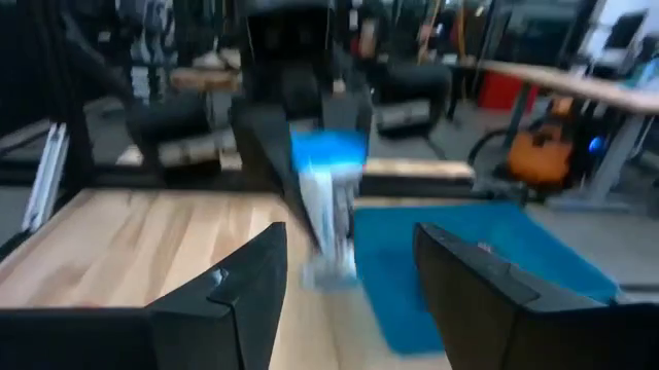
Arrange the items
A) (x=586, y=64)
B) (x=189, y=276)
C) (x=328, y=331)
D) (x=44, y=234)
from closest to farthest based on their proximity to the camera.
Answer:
(x=328, y=331) < (x=189, y=276) < (x=44, y=234) < (x=586, y=64)

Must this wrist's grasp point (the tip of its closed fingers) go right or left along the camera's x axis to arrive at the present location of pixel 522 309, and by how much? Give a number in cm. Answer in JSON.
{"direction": "right", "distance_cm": 2.4}

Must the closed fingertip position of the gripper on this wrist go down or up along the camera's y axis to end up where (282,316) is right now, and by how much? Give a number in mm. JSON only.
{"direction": "down", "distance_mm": 122}

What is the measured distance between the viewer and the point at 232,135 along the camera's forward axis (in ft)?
0.654

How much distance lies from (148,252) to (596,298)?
513mm

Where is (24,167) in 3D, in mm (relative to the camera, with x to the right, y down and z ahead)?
(-495, -28, 539)

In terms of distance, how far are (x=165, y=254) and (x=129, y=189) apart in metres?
0.202

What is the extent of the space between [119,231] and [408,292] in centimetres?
39.0

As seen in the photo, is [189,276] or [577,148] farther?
[577,148]

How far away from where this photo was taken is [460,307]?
0.261 feet

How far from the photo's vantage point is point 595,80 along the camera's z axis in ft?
10.034

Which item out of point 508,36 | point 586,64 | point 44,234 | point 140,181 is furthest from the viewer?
point 508,36

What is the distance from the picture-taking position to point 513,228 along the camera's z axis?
48.8cm

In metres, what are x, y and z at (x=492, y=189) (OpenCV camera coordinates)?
(0.313, 0.010, 0.638)

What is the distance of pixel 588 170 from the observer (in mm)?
2629

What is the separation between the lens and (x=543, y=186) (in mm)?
2693

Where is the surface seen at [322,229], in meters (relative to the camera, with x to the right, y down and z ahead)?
(-0.003, 0.020, 0.150)

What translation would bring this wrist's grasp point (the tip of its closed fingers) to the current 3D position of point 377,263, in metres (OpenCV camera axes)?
(0.055, 0.087, 0.338)

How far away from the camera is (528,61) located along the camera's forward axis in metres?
3.990

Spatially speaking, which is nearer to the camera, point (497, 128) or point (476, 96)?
point (497, 128)

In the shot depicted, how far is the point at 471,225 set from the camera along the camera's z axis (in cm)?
49.9

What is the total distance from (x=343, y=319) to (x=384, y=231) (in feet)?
0.477

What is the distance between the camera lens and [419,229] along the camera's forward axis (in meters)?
0.106

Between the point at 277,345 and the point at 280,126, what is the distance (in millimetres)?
237

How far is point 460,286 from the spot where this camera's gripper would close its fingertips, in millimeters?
37

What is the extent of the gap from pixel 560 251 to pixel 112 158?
727 millimetres
